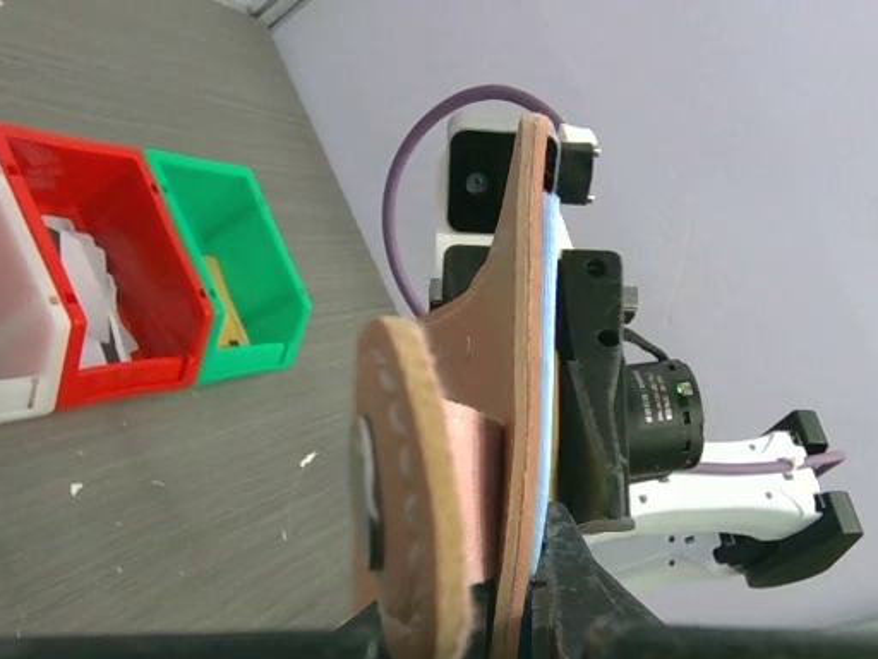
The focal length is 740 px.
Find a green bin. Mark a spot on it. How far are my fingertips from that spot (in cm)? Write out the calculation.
Where the fingertips would meet: at (508, 505), depth ~ 14.9 cm
Green bin: at (210, 189), depth ~ 64.9 cm
Ahead = object depth - fingertip depth = 64.9 - 14.9 = 50.0 cm
Right of the fingertips ~ -27.1 cm
Down from the fingertips ~ -21.7 cm
Straight-line distance = sqrt(ahead**2 + right**2 + down**2) = sqrt(50.0**2 + (-27.1)**2 + (-21.7)**2) = 60.9 cm
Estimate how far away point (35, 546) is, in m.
0.466
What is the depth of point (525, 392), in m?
0.092
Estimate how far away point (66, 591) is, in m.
0.471
